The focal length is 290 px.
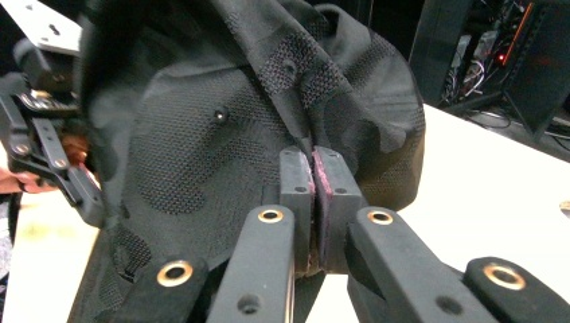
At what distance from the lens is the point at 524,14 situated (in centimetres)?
153.3

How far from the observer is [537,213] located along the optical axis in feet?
1.018

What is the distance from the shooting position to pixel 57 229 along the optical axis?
0.312m

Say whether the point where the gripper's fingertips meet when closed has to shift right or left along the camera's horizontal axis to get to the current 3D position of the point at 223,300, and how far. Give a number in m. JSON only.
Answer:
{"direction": "left", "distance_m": 0.019}

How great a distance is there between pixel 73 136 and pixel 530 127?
69.58 inches

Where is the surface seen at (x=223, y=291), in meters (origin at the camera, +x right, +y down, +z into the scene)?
(-0.010, 0.022, 0.050)

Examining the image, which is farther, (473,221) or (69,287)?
(473,221)

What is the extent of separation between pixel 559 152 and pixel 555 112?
296 millimetres

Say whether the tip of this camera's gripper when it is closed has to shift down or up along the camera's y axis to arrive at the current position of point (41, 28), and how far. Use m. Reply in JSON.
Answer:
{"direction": "up", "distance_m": 0.099}

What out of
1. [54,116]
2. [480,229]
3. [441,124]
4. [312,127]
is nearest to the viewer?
[312,127]

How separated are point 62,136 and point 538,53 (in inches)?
77.25

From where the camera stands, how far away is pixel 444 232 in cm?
29.4

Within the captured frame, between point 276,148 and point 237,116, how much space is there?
22mm

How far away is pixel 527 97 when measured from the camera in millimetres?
1461

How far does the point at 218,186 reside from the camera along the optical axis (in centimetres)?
12.7

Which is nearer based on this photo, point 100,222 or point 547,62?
point 100,222

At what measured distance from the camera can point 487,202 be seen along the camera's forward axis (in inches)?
12.77

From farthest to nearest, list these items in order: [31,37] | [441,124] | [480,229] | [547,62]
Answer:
[547,62] → [441,124] → [480,229] → [31,37]

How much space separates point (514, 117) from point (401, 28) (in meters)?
0.811

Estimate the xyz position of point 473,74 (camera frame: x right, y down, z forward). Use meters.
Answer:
(1.114, -0.509, 1.707)

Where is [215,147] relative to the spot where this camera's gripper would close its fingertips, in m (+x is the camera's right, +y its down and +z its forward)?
(-0.038, -0.012, 0.012)

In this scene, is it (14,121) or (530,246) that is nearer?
(14,121)

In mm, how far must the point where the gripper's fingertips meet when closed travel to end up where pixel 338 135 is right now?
22

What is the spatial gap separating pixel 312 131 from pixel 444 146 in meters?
0.359

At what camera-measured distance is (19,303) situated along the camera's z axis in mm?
249

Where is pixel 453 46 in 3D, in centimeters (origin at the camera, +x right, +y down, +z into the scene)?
(81.7, -55.4, 140.2)

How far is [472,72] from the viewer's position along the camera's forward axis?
66.84 inches
